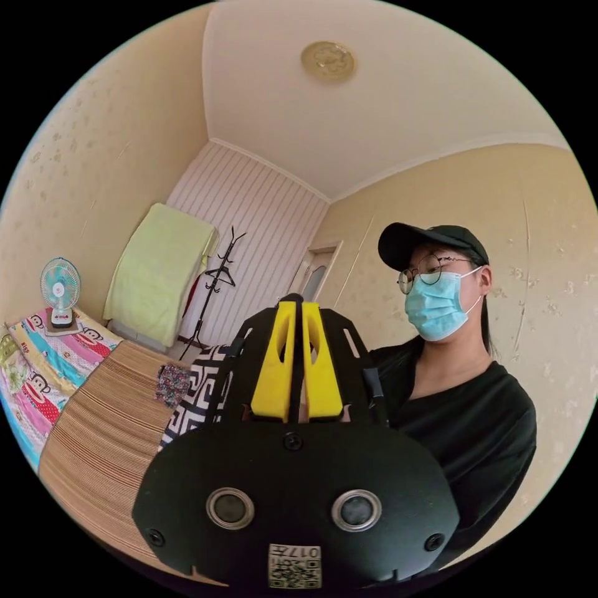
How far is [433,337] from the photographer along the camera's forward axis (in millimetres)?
335

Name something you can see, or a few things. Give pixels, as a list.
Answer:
- cartoon-print sheet [43, 367]
- small blue fan [60, 291]
- black coat stand [215, 283]
- striped bamboo mat [103, 436]
- black long sleeve [198, 390]
- small floral cloth [173, 384]

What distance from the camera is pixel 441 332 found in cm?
31.8
